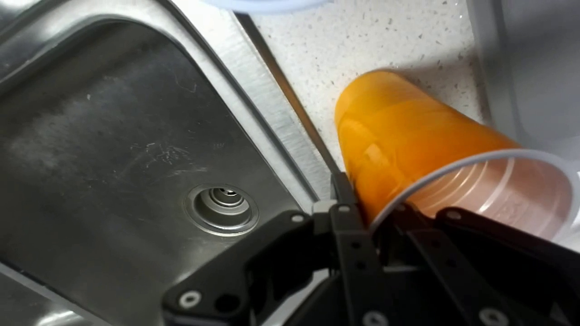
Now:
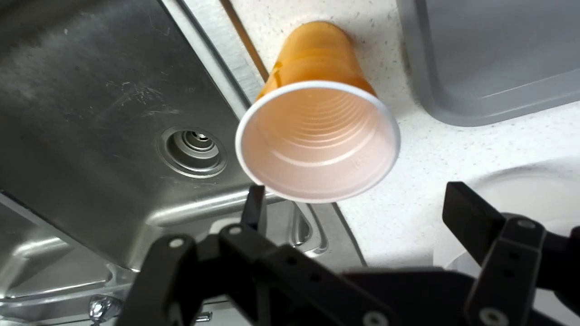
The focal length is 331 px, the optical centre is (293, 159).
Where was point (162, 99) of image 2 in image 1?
[188, 157]
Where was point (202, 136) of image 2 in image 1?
[230, 190]
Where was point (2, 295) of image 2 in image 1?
out of view
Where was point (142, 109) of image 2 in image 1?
[168, 170]
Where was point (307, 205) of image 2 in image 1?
hidden
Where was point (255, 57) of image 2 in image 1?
[301, 113]
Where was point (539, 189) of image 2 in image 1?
out of view
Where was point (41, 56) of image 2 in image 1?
[63, 123]
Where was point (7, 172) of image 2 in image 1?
[28, 249]
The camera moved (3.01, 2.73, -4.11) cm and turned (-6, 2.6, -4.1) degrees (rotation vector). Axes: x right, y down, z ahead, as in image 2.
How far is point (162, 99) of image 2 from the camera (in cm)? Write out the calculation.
In image 1: (188, 157)
Lens distortion: small
With the camera's turn undone = (188, 157) rotated by (6, -2.6, 4.1) degrees = (172, 114)
Shift in y = 114 − 99 = 15 px
Pixels from centre = 114 − 159 = -45 px
Depth = (focal length × move down − pixels from centre × move ahead) / shift = (331 × 2.73 − (-45) × (-4.11)) / 15 = (903.63 − 184.95) / 15 = 718.68 / 15 = 47.9 cm
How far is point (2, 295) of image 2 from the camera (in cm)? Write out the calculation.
In image 1: out of view, so can't triangulate
Depth ≈ 70.5 cm
